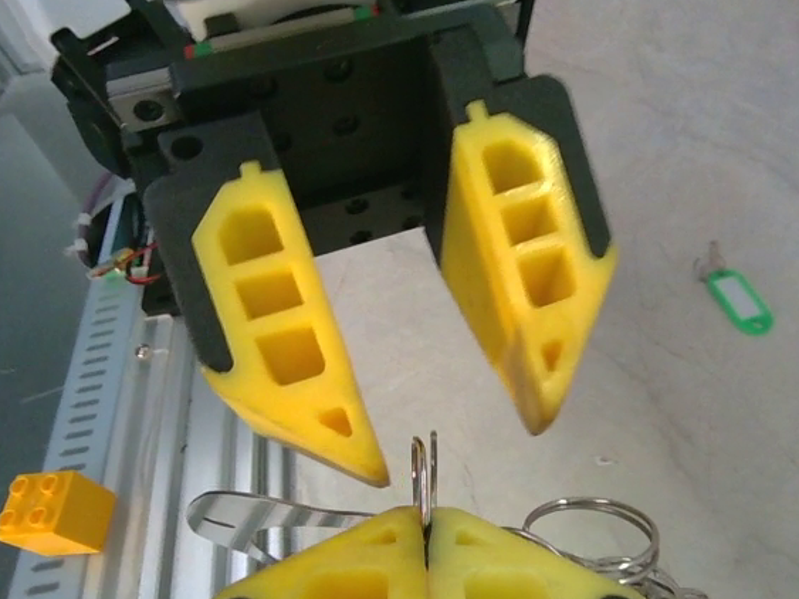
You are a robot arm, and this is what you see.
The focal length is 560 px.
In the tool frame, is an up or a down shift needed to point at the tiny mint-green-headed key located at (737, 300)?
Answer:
down
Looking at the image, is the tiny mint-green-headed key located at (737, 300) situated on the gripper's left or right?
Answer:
right
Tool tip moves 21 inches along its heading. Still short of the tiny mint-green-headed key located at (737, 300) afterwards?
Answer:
no
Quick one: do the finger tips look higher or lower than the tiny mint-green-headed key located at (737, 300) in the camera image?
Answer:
lower
